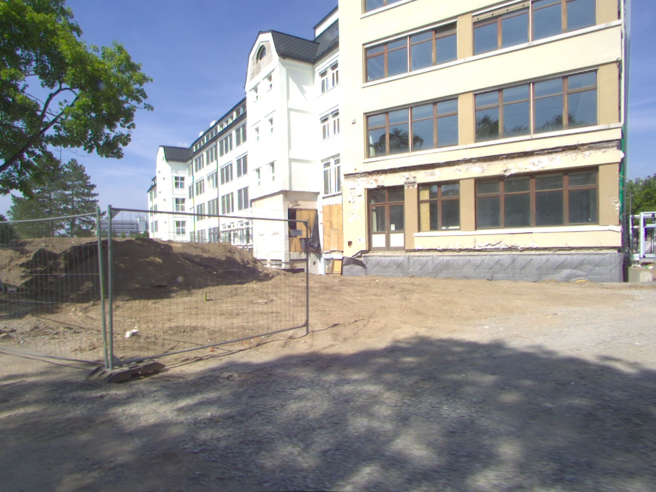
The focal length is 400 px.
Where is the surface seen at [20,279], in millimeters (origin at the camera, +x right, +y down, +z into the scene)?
(-12313, 1304, 15414)

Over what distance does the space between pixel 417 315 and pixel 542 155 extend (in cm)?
1431

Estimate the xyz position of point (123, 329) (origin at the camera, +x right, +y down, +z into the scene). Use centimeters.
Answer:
(-383, 149, 727)

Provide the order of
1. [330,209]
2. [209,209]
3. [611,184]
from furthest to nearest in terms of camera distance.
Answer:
1. [209,209]
2. [330,209]
3. [611,184]

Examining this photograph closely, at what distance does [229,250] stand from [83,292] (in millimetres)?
11290

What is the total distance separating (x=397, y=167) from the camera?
74.4 ft

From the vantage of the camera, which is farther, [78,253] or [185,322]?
[78,253]

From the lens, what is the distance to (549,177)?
20084mm

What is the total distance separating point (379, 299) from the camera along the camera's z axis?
1164 centimetres

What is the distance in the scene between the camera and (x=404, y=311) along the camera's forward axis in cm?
950

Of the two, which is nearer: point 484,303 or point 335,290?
point 484,303

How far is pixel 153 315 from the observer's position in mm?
8883

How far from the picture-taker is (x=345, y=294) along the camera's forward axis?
1270 cm

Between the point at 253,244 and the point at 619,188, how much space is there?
3013 cm

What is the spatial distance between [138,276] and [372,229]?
44.6 ft

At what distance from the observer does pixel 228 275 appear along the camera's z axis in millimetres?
19157

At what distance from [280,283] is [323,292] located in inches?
138

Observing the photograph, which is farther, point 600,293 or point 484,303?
point 600,293

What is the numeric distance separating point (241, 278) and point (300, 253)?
1698 centimetres

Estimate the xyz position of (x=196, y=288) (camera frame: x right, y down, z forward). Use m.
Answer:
(-4.99, 1.52, 14.90)

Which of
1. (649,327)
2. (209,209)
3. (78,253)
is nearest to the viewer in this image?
(649,327)

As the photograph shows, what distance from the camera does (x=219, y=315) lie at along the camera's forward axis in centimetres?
877

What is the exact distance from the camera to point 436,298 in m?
11.4
